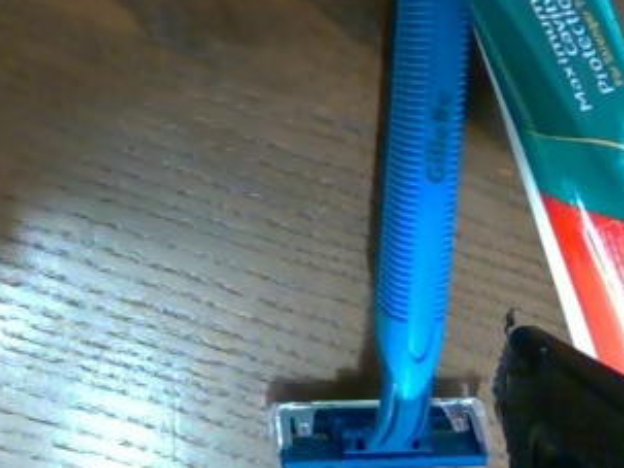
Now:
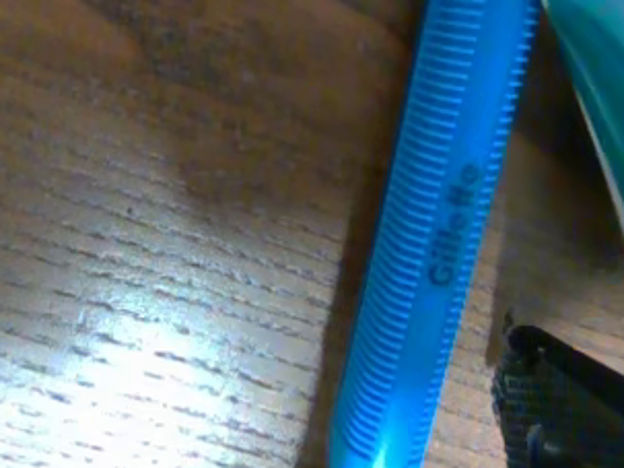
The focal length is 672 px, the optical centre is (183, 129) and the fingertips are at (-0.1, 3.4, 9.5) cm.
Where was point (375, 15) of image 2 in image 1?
[312, 1]
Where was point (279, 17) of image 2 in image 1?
[241, 1]
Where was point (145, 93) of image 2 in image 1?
[143, 57]
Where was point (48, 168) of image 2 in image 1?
[70, 115]
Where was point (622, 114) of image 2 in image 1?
[510, 61]
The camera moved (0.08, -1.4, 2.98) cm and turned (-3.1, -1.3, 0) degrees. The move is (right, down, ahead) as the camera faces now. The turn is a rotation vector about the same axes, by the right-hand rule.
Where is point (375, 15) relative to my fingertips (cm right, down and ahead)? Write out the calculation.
In image 1: (312, 1)
Lens distortion: small
Without the rotation = (312, 1) rotated by (3.1, 1.3, 0) degrees = (330, -38)
Parallax in y = -38 - 15 = -53 px
Pixels from centre = -38 - 129 = -167 px
Depth = (focal length × move down - pixels from centre × move ahead) / parallax = (672 × (-1.4) - (-167) × 2.98) / (-53) = (-940.8 - (-497.66)) / (-53) = -443.14 / (-53) = 8.4 cm
Right of the camera = (x - centre x) × depth / focal length = (375 - 183) × 8.4 / 672 = 2.4 cm
Down from the camera = (y - centre y) × depth / focal length = (15 - 129) × 8.4 / 672 = -1.4 cm
Offset = (right, down, depth) - fingertips = (2.4, -1.4, 8.4) - (-0.1, 3.4, 9.5) = (2.5, -4.8, -1.1) cm
Between the fingers? no
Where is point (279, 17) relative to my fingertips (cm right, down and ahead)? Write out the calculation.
In image 1: (241, 1)
Lens distortion: small
Without the rotation = (241, 1) rotated by (3.1, 1.3, 0) degrees = (257, -37)
Parallax in y = -37 - 17 = -54 px
Pixels from centre = -37 - 129 = -166 px
Depth = (focal length × move down - pixels from centre × move ahead) / parallax = (672 × (-1.4) - (-166) × 2.98) / (-54) = (-940.8 - (-494.68)) / (-54) = -446.12 / (-54) = 8.3 cm
Right of the camera = (x - centre x) × depth / focal length = (279 - 183) × 8.3 / 672 = 1.2 cm
Down from the camera = (y - centre y) × depth / focal length = (17 - 129) × 8.3 / 672 = -1.4 cm
Offset = (right, down, depth) - fingertips = (1.2, -1.4, 8.3) - (-0.1, 3.4, 9.5) = (1.3, -4.8, -1.2) cm
Between the fingers? no
